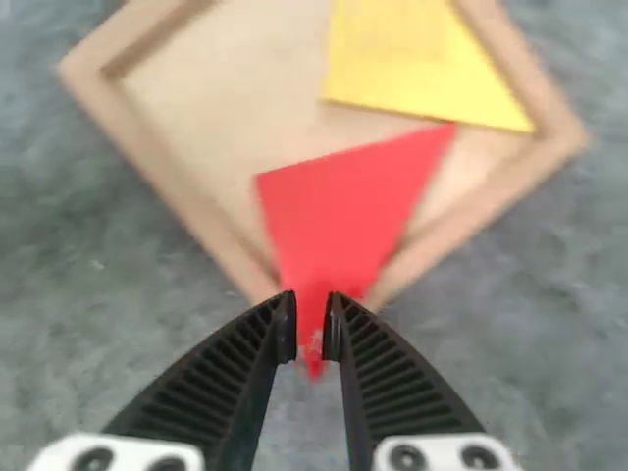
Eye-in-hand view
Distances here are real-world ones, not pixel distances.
distance from point [26, 32] to point [307, 312] ... 12.9 centimeters.
point [352, 44] vs point [256, 343] farther ... Point [352, 44].
point [307, 312] distance to camera ... 14.9 centimeters.
point [59, 104] depth (from camera) ... 14.4 centimeters.
point [26, 32] distance from viewpoint ... 14.1 centimeters.
d(point [59, 104], point [256, 343]) ... 10.5 centimeters.
